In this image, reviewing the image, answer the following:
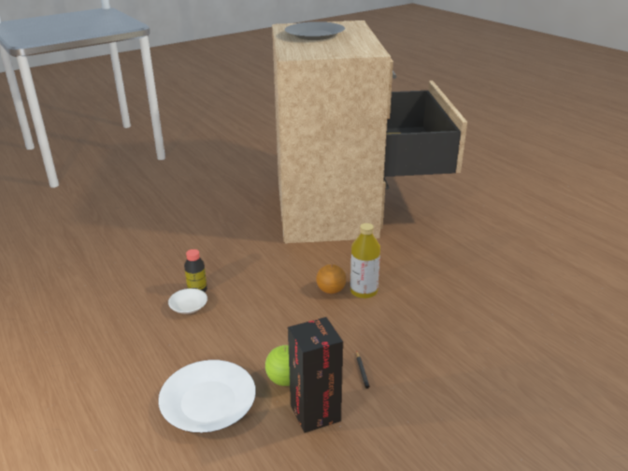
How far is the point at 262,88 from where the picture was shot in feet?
9.31

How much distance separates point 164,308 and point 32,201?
76.9cm

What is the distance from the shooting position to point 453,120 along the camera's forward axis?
163.6cm

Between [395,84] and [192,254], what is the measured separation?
1.74 m

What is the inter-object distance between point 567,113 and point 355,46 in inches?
53.12

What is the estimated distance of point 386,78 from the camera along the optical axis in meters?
1.46

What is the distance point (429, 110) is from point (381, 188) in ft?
1.22

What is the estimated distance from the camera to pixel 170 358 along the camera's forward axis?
1289 millimetres

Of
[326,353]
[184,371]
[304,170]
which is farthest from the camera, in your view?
[304,170]

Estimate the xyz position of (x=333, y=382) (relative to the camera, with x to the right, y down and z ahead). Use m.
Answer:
(0.034, 0.262, 1.082)

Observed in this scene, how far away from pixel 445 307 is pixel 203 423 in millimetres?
626

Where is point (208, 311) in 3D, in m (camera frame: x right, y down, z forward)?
(-0.248, 0.180, 1.424)

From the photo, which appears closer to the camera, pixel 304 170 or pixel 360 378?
pixel 360 378

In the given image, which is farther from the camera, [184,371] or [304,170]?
[304,170]

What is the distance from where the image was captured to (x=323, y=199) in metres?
1.62

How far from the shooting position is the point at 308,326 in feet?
3.52

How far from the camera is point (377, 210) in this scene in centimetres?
165.1

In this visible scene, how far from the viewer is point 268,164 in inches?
83.31

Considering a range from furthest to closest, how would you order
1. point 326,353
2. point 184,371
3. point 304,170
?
point 304,170 > point 184,371 > point 326,353

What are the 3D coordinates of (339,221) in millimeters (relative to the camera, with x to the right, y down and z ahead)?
(70, -37, 1659)

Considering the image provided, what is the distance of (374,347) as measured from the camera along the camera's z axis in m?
1.32

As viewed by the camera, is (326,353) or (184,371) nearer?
(326,353)

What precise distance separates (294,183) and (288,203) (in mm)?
60
